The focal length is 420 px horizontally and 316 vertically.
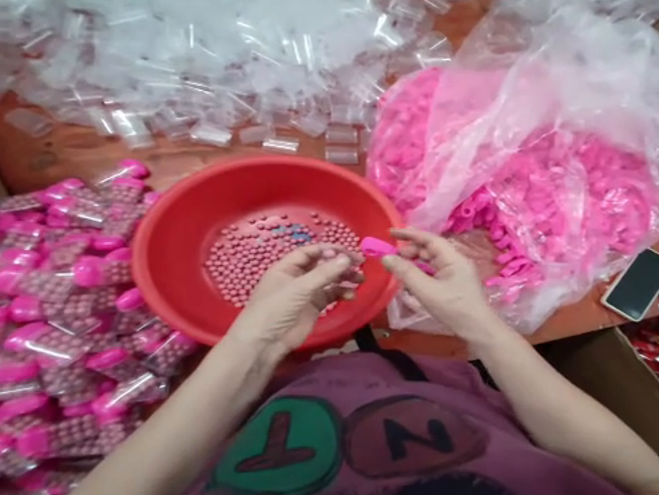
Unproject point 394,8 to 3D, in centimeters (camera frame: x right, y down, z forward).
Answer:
(12.0, -58.7, 73.3)

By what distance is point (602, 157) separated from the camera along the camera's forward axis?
62.4 centimetres

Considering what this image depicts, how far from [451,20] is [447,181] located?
1.765 ft

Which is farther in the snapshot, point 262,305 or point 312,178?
point 312,178

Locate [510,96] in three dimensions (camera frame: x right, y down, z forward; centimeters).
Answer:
(25.3, -28.1, 54.0)

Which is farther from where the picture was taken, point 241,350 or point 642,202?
point 642,202

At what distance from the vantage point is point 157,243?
56.5 centimetres

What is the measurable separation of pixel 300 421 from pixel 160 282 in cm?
35.4

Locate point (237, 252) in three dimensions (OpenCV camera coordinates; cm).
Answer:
(-12.9, 0.8, 66.2)

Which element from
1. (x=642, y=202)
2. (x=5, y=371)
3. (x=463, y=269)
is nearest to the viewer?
(x=463, y=269)

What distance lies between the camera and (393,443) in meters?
0.277

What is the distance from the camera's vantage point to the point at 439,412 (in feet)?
1.029

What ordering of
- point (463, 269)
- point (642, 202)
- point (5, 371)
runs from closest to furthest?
point (463, 269) < point (5, 371) < point (642, 202)

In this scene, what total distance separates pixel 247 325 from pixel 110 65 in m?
0.577

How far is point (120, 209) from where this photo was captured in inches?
25.61

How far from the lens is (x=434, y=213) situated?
57.8 cm

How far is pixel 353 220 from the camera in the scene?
0.675 m

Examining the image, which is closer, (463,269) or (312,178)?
(463,269)

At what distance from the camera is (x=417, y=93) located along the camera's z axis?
24.08 inches

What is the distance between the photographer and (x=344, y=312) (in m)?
0.611

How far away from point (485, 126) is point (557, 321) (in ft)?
1.426

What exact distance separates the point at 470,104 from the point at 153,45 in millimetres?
483

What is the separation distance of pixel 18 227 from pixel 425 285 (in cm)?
53.8
